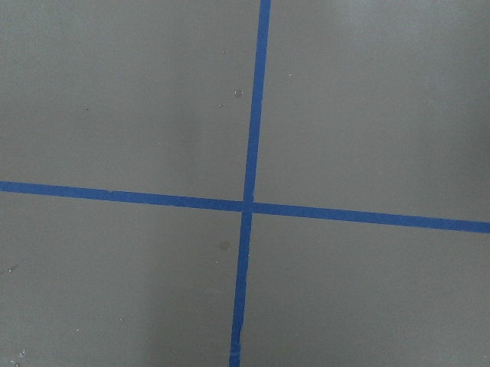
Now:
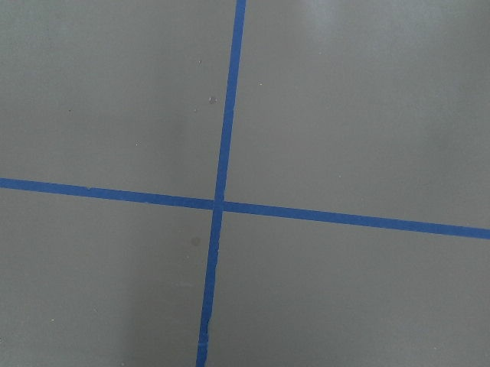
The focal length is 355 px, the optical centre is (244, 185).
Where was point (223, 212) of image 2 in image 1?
[253, 214]
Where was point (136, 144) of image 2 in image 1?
[158, 144]
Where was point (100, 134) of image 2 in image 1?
[120, 134]
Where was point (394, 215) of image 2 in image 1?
[439, 214]
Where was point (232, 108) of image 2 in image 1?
[259, 102]
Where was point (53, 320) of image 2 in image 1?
[78, 330]
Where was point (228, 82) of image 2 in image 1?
[255, 73]
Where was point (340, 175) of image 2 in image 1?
[379, 171]
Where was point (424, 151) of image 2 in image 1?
[471, 143]
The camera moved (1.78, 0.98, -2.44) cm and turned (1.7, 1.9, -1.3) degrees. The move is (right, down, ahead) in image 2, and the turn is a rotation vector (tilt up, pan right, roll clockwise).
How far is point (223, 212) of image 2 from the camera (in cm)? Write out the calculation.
Match in image 1: (253, 214)
Lens distortion: small
Without the rotation = (253, 214) rotated by (-1.7, -1.9, 1.3) degrees = (240, 225)
Shift in x = 240 - 223 = 17 px
Pixels from centre = 240 - 244 = -4 px
Depth = (focal length * move right - pixels from centre * move ahead) / shift = (355 * 1.78 - (-4) * (-2.44)) / 17 = (631.9 - 9.76) / 17 = 622.14 / 17 = 36.6 cm
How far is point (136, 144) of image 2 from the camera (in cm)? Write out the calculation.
Match in image 1: (158, 144)
Lens distortion: small
Without the rotation = (158, 144) rotated by (-1.7, -1.9, 1.3) degrees = (147, 152)
Shift in x = 147 - 136 = 11 px
Pixels from centre = 147 - 244 = -97 px
Depth = (focal length * move right - pixels from centre * move ahead) / shift = (355 * 1.78 - (-97) * (-2.44)) / 11 = (631.9 - 236.68) / 11 = 395.22 / 11 = 35.9 cm
